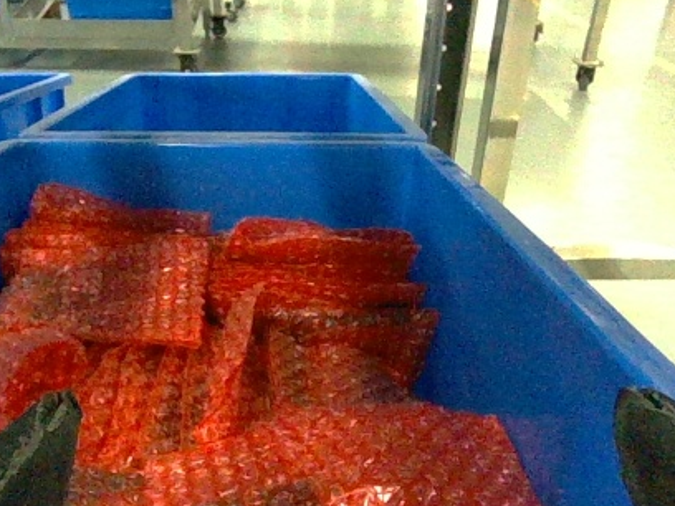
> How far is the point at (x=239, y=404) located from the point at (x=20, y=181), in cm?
About 29.5 centimetres, straight-line.
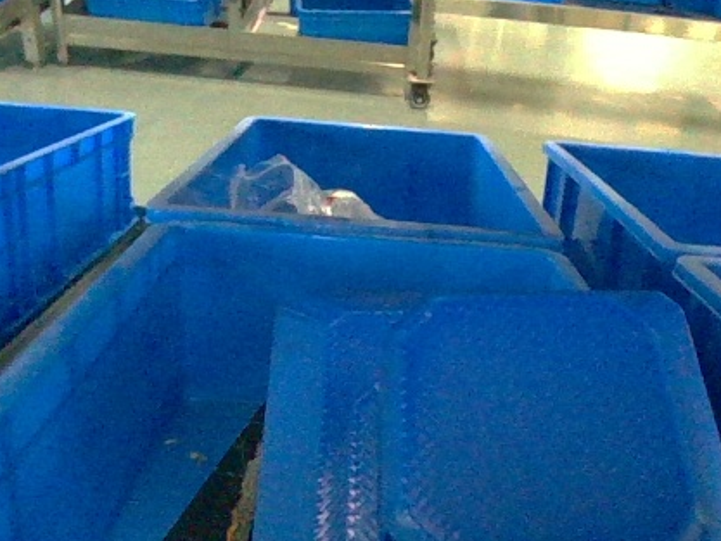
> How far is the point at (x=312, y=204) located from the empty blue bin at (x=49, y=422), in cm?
About 46.7 centimetres, straight-line.
